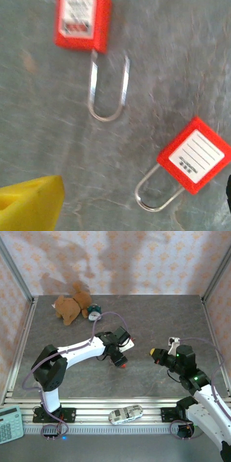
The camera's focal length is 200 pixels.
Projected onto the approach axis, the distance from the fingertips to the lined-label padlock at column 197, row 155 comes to 44 millimetres.
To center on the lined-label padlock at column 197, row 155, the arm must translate right.
